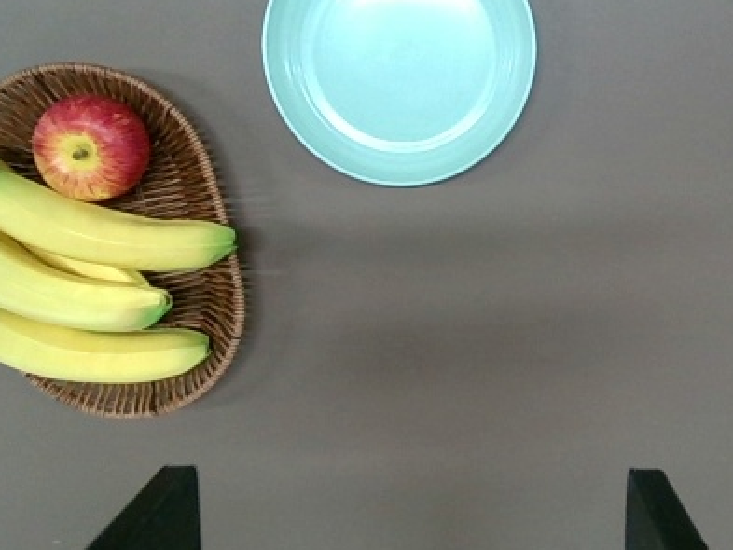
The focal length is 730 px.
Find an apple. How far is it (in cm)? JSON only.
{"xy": [92, 146], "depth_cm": 49.5}
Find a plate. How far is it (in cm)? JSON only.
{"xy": [400, 21], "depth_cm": 53.3}
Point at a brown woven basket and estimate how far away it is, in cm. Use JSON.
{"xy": [179, 185], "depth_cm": 55.3}
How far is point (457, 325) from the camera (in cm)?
58.4
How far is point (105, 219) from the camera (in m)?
0.506
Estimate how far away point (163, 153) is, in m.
0.548
